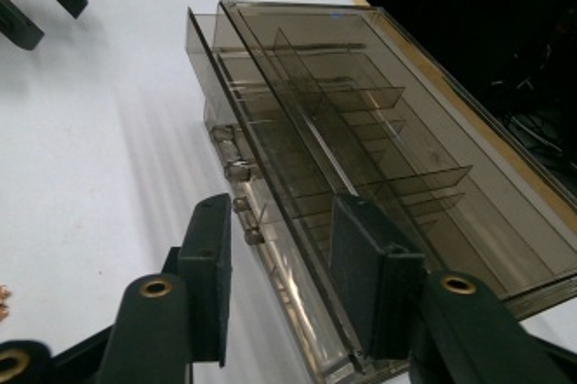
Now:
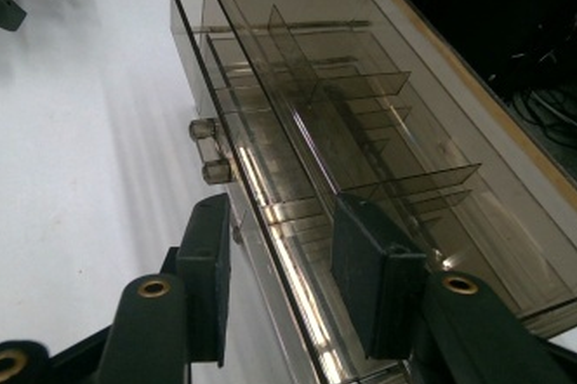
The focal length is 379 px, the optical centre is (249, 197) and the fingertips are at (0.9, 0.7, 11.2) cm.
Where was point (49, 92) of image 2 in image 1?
[64, 108]
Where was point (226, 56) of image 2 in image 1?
[238, 72]
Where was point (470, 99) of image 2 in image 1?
[458, 113]
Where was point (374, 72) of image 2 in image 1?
[370, 86]
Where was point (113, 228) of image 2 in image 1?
[130, 232]
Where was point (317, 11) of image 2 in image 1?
[318, 33]
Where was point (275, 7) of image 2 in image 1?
[280, 31]
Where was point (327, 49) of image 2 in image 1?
[328, 68]
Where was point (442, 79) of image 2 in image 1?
[435, 92]
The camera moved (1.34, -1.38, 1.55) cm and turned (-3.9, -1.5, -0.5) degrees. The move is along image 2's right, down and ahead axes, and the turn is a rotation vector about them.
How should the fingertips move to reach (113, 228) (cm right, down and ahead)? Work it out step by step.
Match in image 1: (130, 232)
Lens distortion: small
With the camera's turn undone = (130, 232) rotated by (3.9, 1.5, 0.5) degrees = (141, 205)
Parallax in x = 141 − 113 = 28 px
Pixels from centre = 141 − 249 = -108 px
Depth = (focal length × move right − pixels from centre × move ahead) ÷ parallax = (379 × 1.34 − (-108) × 1.55) ÷ 28 = (507.86 − (-167.4)) ÷ 28 = 675.26 ÷ 28 = 24.1 cm
Right of the camera = (x − centre x) × depth ÷ focal length = (113 − 249) × 24.1 ÷ 379 = -8.6 cm
Down from the camera = (y − centre y) × depth ÷ focal length = (228 − 197) × 24.1 ÷ 379 = 2.0 cm
Offset = (right, down, depth) − fingertips = (-8.6, 2.0, 24.1) − (0.9, 0.7, 11.2) = (-9.5, 1.3, 12.9) cm
Between the fingers? no
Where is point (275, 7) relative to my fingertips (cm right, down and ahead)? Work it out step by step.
Match in image 1: (280, 31)
Lens distortion: small
With the camera's turn undone = (280, 31) rotated by (3.9, 1.5, 0.5) degrees = (293, -1)
Parallax in x = 293 − 275 = 18 px
Pixels from centre = 293 − 249 = 44 px
Depth = (focal length × move right − pixels from centre × move ahead) ÷ parallax = (379 × 1.34 − 44 × 1.55) ÷ 18 = (507.86 − 68.2) ÷ 18 = 439.66 ÷ 18 = 24.4 cm
Right of the camera = (x − centre x) × depth ÷ focal length = (275 − 249) × 24.4 ÷ 379 = 1.7 cm
Down from the camera = (y − centre y) × depth ÷ focal length = (7 − 197) × 24.4 ÷ 379 = -12.2 cm
Offset = (right, down, depth) − fingertips = (1.7, -12.2, 24.4) − (0.9, 0.7, 11.2) = (0.8, -12.9, 13.2) cm
Between the fingers? no
